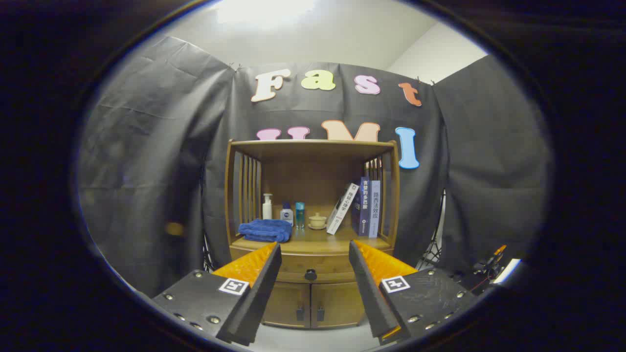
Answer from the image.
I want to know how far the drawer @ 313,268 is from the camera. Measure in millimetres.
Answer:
I'd say 430 mm.
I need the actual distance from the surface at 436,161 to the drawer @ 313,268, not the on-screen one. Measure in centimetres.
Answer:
Somewhere around 106.2 cm.
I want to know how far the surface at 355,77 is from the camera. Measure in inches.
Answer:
36.7 in from the camera.
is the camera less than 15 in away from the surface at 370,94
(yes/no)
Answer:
no
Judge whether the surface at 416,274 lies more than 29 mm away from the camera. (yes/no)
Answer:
yes
